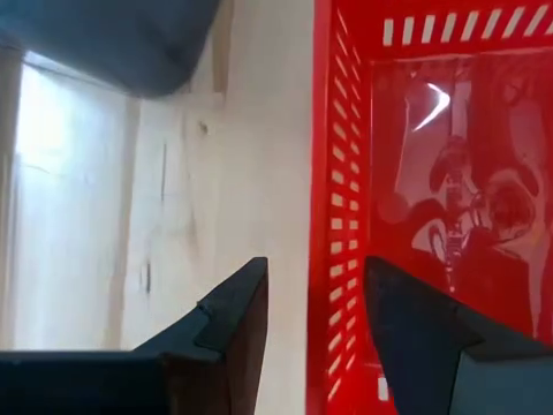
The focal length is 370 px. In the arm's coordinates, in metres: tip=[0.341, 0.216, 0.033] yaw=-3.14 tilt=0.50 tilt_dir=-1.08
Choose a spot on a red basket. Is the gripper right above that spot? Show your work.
Red basket: pixel (482, 161)
Going straight down, the gripper lands at: (320, 275)
Gap right in the image ≈ 0.054 m
Gap up in the image ≈ 0.040 m
Image right, in the arm's axes = (cos(yaw), sin(yaw)) = (cos(-3.14), sin(-3.14)) = (-1.000, -0.002)
Image up, in the arm's axes = (-sin(yaw), cos(yaw)) = (0.002, -1.000)
Move = gap right * image right + gap up * image up = 0.054 * (-1.000, -0.002) + 0.040 * (0.002, -1.000) = (-0.054, -0.040) m
Target = tip + move = (0.341, 0.216) + (-0.054, -0.040) = (0.287, 0.176) m
Length of the move = sqrt((-0.054)^2 + (-0.040)^2) = 0.067 m
Lined up (within 0.02 m)? 0.067 >= 0.02, so no
